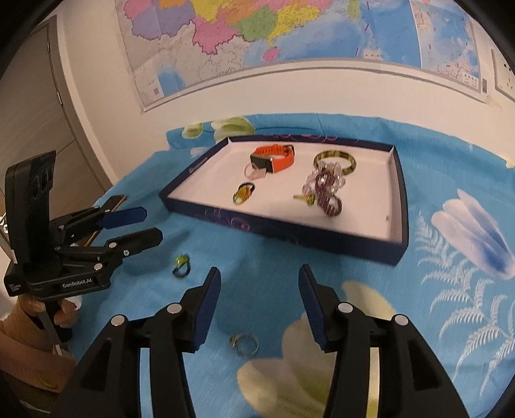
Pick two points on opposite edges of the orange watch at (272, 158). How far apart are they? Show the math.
Real span ≈ 6.4 cm
Opposite edges: (251, 162), (294, 154)
Apparent span = √((294 - 251)² + (162 - 154)²) = 44 px
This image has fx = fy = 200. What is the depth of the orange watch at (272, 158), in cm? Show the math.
Depth = focal length × real span / apparent span = 200 × 6.4 / 44 = 29.1 cm
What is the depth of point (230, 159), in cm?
34.3
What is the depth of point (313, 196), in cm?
21.6
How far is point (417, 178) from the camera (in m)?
0.204
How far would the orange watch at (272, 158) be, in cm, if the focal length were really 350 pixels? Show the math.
Depth = focal length × real span / apparent span = 350 × 6.4 / 44 = 50.9 cm
